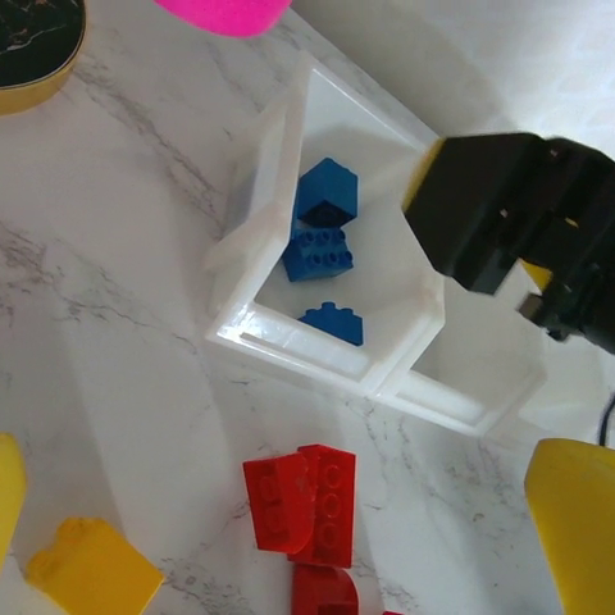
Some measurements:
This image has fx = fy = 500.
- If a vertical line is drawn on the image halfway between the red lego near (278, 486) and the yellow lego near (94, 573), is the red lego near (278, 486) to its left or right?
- right
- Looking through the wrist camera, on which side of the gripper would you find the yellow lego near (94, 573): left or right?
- left
